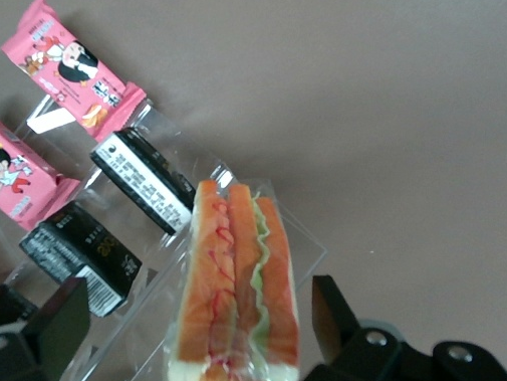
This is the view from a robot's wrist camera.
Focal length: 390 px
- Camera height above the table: 385 mm
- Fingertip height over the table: 233 mm
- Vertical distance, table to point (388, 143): 0 mm
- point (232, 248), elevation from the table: 204 mm
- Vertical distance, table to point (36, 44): 66 mm
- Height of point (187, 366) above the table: 252 mm
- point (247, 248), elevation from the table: 204 mm
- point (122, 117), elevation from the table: 58 mm
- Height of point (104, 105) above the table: 63 mm
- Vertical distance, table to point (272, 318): 239 mm
